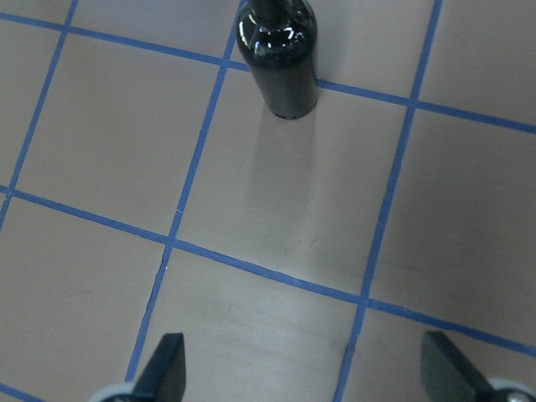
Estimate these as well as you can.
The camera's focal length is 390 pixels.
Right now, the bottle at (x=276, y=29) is 250 millimeters from the gripper tips.
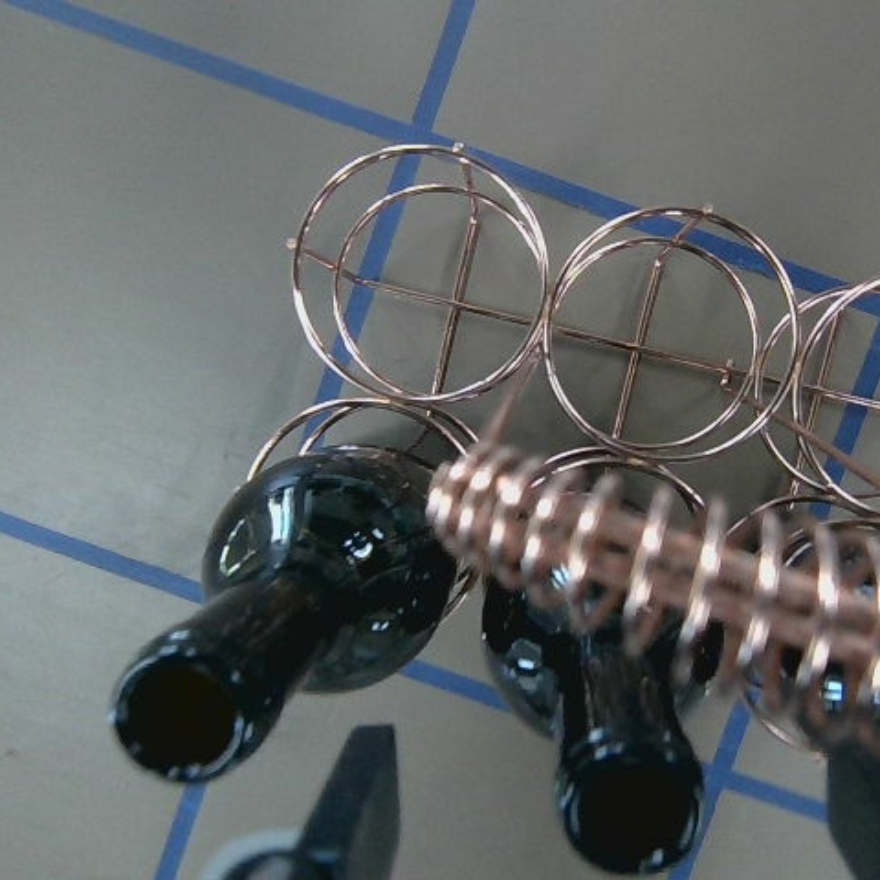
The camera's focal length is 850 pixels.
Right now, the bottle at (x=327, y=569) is 87 millimeters from the gripper tips.
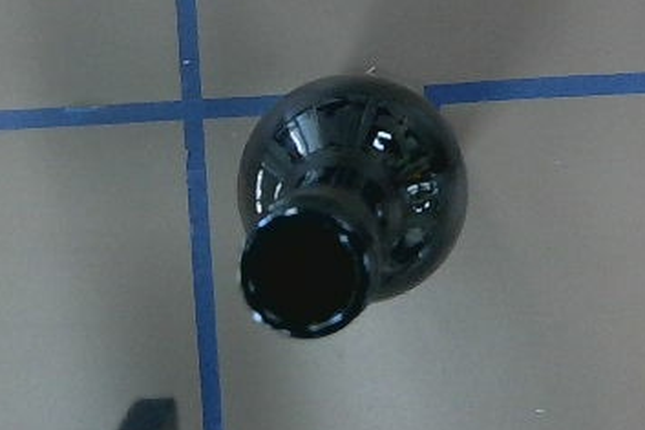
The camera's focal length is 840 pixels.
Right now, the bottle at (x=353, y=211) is 42 millimeters from the gripper tips.
